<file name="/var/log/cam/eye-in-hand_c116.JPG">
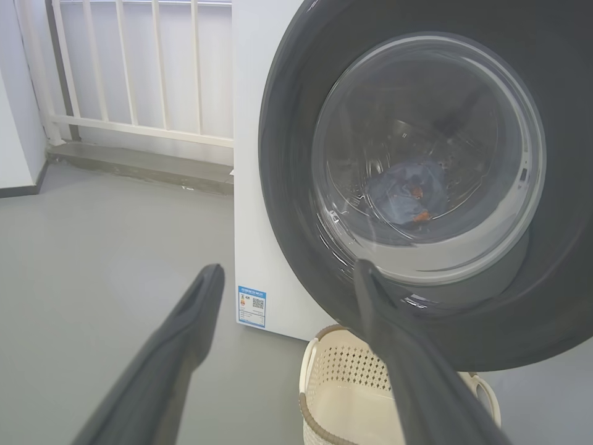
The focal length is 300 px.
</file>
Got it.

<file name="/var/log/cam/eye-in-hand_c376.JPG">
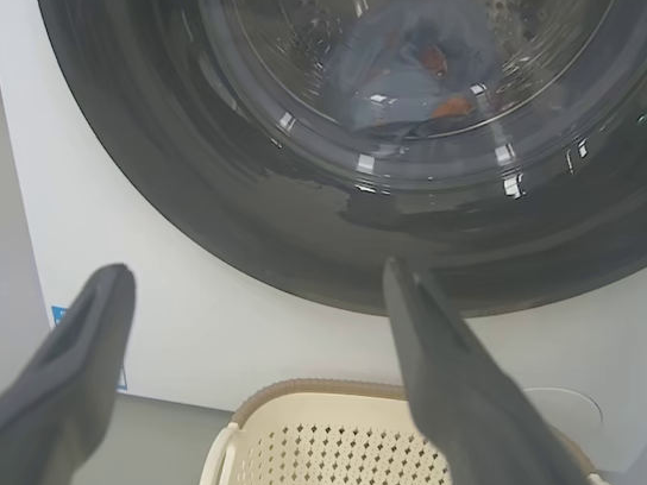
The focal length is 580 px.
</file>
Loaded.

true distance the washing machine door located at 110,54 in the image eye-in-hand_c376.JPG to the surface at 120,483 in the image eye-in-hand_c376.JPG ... 40.7 centimetres.
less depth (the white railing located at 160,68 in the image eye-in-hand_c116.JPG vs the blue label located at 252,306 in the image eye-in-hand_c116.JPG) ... The blue label.
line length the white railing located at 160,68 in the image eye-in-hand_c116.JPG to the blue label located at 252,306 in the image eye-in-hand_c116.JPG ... 115.3 centimetres.
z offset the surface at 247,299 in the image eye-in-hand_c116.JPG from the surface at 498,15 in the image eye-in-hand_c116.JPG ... 31.6 centimetres.
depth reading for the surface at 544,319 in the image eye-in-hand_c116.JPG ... 43.4 centimetres.
